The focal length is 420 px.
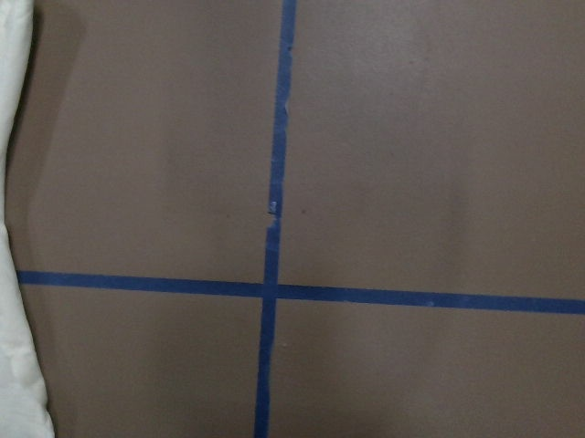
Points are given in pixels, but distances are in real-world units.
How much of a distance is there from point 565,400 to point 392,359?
4.70 inches

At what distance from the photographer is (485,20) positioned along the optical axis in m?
0.301

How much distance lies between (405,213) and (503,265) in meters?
0.076

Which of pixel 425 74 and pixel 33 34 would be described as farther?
pixel 33 34

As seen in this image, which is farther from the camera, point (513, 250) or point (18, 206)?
point (18, 206)

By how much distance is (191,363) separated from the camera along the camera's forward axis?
1.001ft

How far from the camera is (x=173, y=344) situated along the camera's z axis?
0.307 metres

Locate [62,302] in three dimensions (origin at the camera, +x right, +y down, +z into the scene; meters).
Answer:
(-0.171, 0.063, 0.313)

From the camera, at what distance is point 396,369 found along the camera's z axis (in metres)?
0.296

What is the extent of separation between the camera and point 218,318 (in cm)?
30.5

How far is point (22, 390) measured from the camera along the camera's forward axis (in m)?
0.307

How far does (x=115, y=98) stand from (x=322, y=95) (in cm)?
15.5

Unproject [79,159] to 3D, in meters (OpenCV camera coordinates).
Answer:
(-0.160, -0.044, 0.317)

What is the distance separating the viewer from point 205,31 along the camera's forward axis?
314mm

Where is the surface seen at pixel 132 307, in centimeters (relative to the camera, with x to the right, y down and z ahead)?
(-11.8, 6.6, 31.0)

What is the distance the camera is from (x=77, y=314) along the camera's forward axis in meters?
0.312

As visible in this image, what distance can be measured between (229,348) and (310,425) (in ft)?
0.258

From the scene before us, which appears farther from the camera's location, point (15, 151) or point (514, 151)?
point (15, 151)

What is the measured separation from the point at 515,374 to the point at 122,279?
0.937 feet

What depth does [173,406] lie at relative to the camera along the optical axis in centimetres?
30.5

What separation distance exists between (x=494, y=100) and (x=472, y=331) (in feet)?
0.535
